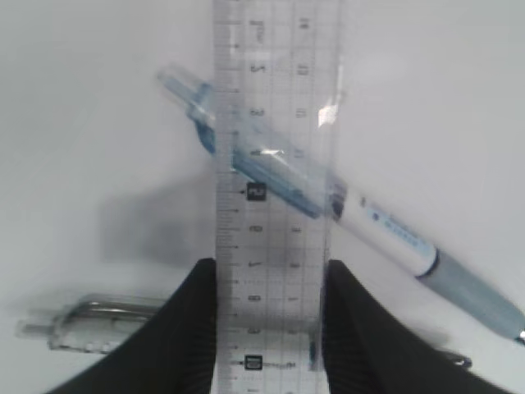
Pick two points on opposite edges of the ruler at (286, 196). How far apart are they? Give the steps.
Physical span ≈ 3.1 cm
Endpoints: (216, 196), (325, 196)
Span in pixels = 325 - 216 = 109 px
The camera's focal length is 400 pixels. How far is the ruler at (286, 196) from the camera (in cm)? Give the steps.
Depth = focal length × physical span / span in pixels = 400 × 3.1 / 109 = 11.4 cm
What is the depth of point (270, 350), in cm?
12.5
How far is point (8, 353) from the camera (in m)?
0.139
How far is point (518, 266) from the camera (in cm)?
13.2
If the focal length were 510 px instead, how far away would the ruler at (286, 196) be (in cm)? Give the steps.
Depth = focal length × physical span / span in pixels = 510 × 3.1 / 109 = 14.5 cm
